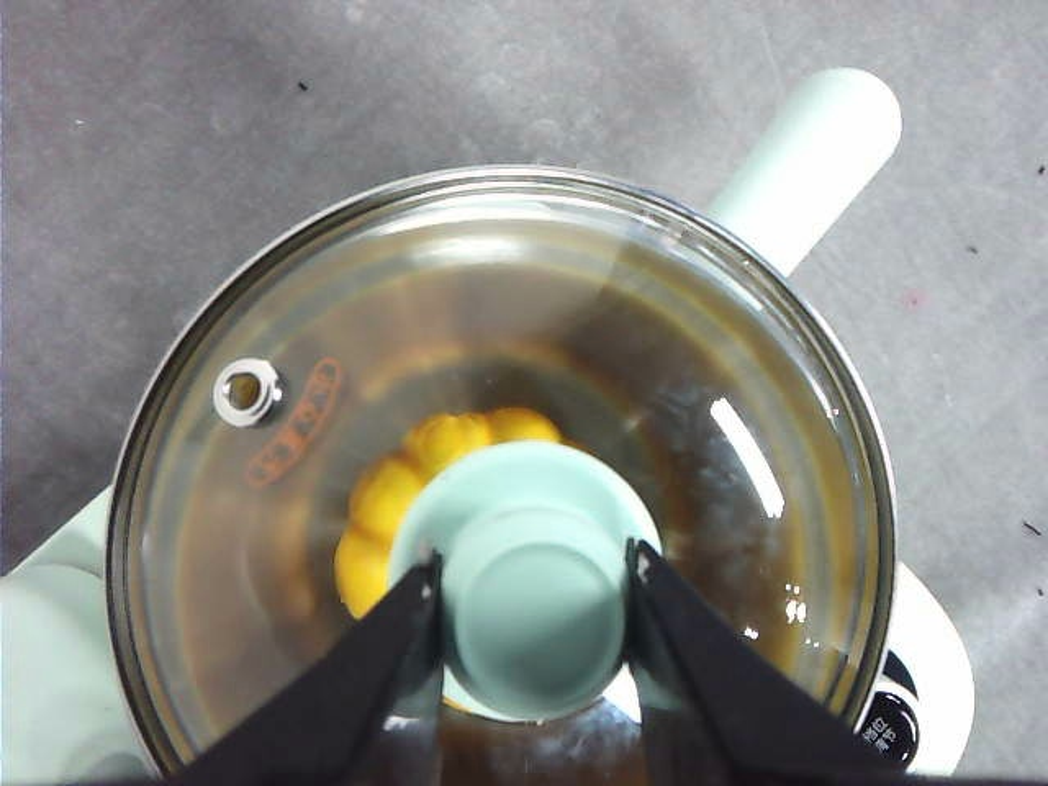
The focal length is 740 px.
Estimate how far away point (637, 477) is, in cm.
16.3
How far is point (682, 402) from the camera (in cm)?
15.9
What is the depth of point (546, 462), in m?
0.118
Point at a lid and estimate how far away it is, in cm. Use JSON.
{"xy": [449, 302], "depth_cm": 15.5}
